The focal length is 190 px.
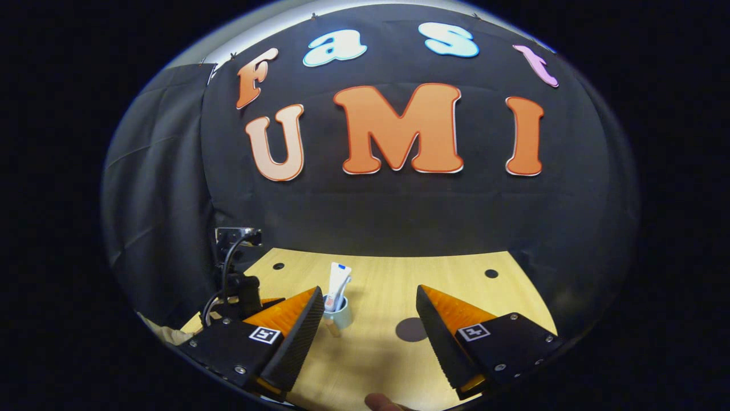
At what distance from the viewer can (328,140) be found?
0.535m

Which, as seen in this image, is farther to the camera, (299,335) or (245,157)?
(245,157)

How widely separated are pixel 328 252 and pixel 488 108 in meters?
0.821

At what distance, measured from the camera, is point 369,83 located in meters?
0.416

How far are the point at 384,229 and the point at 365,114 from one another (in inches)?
16.93

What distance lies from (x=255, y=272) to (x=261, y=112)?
2.337 ft

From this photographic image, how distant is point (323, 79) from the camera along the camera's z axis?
43.7cm

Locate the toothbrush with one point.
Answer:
[340,295]

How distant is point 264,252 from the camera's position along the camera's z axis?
30.46 inches

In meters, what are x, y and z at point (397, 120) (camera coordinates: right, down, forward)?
(0.089, -0.285, 0.454)

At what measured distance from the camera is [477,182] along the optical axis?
0.474 m

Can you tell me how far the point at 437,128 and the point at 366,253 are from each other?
54.9 cm

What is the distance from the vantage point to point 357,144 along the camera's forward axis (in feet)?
1.696

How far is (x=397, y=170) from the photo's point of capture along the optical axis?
20.65 inches

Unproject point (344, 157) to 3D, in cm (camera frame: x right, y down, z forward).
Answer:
(-6.9, -18.6, 54.8)

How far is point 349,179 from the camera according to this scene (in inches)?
22.66

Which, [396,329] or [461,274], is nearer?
[396,329]

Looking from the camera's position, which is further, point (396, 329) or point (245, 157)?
point (245, 157)
